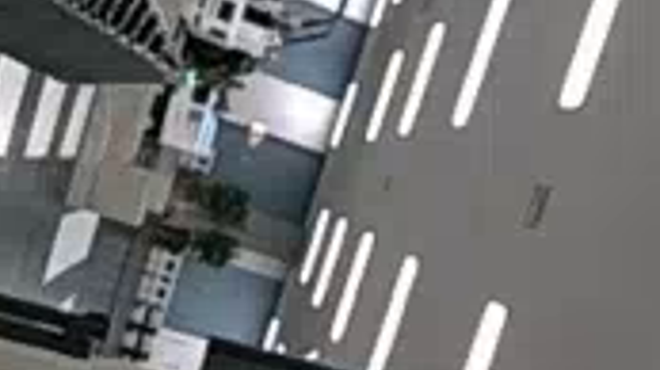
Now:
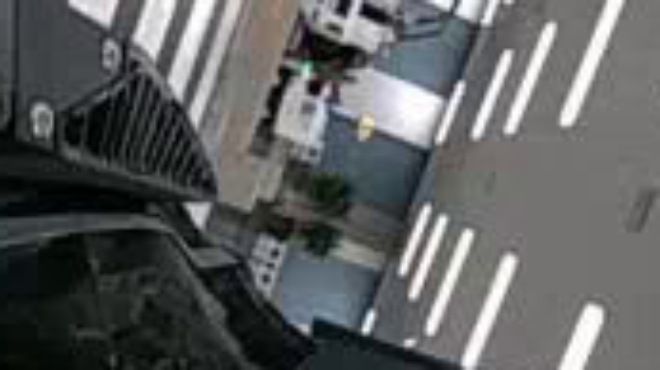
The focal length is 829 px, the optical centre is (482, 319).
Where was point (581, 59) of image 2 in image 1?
[470, 59]
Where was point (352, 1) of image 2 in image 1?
[235, 5]
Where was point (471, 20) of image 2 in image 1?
[359, 22]
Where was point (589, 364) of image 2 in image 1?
[493, 363]
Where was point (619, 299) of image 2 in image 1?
[521, 298]
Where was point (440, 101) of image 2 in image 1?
[333, 104]
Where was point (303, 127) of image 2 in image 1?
[190, 136]
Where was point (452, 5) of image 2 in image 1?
[339, 7]
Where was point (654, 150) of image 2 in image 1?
[546, 148]
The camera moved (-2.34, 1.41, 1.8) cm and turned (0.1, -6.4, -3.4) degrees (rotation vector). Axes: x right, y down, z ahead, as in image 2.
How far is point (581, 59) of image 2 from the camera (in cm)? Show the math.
In image 1: (470, 59)
Lens distortion: small
With the camera's turn undone = (470, 59) rotated by (-0.1, 6.4, 3.4) degrees = (578, 62)
Shift in x = 578 − 581 = -3 px, too small to triangulate
Estimated depth ≈ 644.0 cm
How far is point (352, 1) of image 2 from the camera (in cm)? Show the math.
In image 1: (235, 5)
Lens distortion: small
With the camera's turn undone = (235, 5) rotated by (-0.1, 6.4, 3.4) degrees = (351, 3)
Shift in y = 3 − 1 = 2 px, too small to triangulate
Estimated depth ≈ 834.3 cm
